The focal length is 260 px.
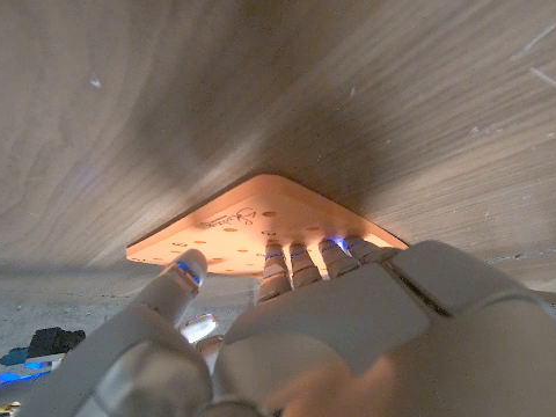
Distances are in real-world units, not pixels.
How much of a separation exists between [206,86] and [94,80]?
3.6 cm

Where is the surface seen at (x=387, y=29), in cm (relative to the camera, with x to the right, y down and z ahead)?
(3.0, -4.5, 6.9)

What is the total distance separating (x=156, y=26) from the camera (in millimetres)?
75

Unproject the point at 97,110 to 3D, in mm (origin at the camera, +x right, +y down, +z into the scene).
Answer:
(-65, -33, 102)

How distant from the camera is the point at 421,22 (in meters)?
0.07

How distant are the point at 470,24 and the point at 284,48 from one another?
0.05 meters

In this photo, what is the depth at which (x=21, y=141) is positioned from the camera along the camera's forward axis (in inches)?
4.73

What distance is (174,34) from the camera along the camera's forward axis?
76 millimetres

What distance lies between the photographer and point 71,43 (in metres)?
0.08

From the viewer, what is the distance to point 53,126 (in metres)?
0.11

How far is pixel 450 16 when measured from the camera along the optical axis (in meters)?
0.07

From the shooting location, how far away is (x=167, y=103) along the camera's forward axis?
97 mm

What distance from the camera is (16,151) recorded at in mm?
125

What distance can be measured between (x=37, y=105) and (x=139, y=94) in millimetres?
40

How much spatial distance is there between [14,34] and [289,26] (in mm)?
77

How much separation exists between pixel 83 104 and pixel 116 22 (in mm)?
38

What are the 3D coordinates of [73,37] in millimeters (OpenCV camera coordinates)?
(-57, -44, 80)
